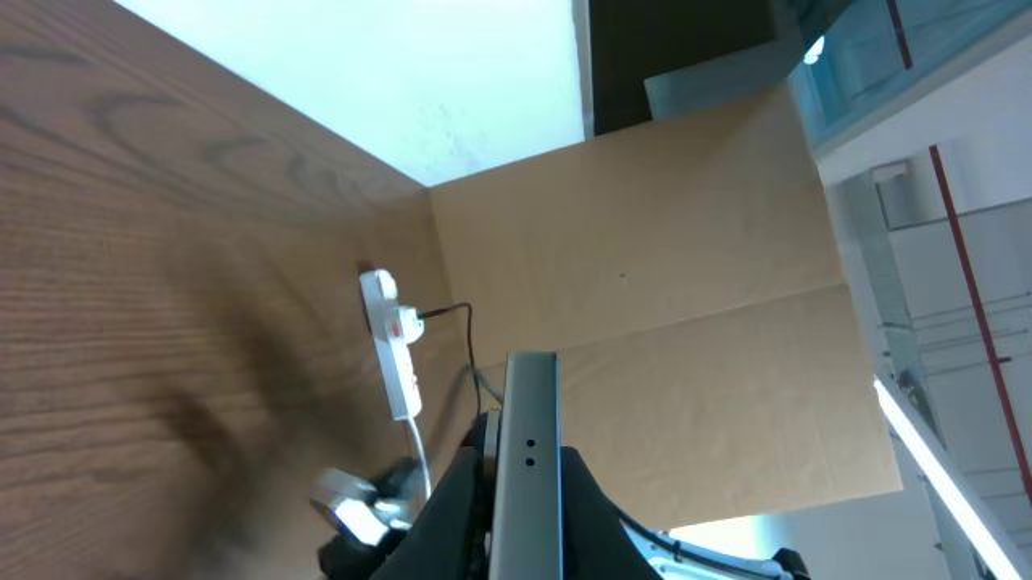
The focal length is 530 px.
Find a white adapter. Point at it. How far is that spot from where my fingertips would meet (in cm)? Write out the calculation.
Where the fingertips would meet: pixel (514, 476), depth ≈ 9.5 cm
White adapter: pixel (395, 324), depth ≈ 69.8 cm
Forward = object depth - fingertip depth = 69.8 - 9.5 = 60.3 cm
Right of the fingertips ≈ -16.4 cm
Down from the fingertips ≈ 1.1 cm
Distance = sqrt(forward^2 + right^2 + down^2) = sqrt(60.3^2 + (-16.4)^2 + 1.1^2) = 62.5 cm
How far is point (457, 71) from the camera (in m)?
0.673
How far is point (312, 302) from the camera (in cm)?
58.9
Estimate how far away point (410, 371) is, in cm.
75.2
